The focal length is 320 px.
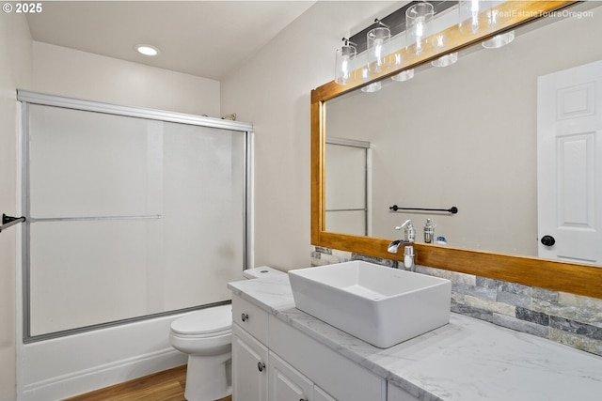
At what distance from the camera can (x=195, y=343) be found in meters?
1.91

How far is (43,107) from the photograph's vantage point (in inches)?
79.5

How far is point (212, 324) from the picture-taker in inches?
80.7

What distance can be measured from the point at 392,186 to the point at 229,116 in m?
1.97

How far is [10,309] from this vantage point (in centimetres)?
176

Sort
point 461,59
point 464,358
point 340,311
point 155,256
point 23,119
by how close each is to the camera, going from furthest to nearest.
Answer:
point 155,256 → point 23,119 → point 461,59 → point 340,311 → point 464,358

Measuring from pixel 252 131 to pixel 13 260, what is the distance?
1786mm

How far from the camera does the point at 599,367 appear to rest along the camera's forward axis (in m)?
0.83

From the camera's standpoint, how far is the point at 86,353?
2.13 meters

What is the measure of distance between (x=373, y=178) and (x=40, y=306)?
2.19 metres

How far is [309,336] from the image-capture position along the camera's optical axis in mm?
1108

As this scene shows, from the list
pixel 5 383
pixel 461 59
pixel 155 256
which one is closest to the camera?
pixel 461 59

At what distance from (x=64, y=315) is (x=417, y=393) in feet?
7.47

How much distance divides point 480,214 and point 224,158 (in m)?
2.04

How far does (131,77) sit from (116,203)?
126cm

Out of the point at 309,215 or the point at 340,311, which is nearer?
the point at 340,311

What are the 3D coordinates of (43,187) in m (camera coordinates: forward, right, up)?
(2.03, -1.63, 0.08)

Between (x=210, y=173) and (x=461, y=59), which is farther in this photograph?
(x=210, y=173)

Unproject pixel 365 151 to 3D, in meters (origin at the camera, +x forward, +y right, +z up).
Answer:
(1.64, 0.33, 0.25)

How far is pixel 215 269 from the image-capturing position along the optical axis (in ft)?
8.72

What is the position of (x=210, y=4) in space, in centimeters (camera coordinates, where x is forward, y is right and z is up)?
(200, -57, 123)

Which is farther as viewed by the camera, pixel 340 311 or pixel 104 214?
pixel 104 214

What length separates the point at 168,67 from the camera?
296 centimetres
